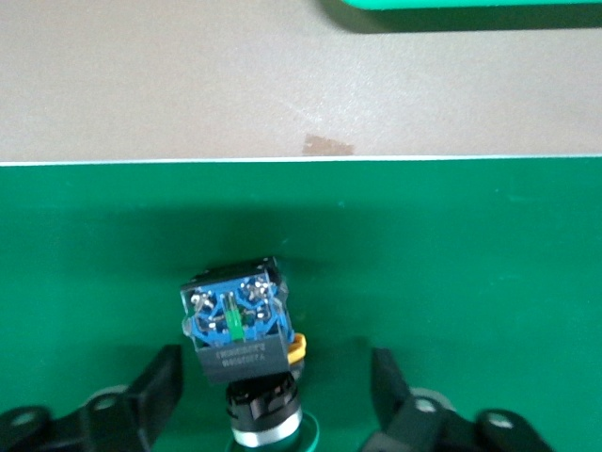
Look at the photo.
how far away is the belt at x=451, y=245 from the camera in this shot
5.9 inches
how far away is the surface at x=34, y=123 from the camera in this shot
8.3 inches
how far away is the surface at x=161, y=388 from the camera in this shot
5.1 inches
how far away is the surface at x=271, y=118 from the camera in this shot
8.3 inches
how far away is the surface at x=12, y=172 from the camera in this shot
5.8 inches
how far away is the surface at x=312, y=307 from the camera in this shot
6.1 inches
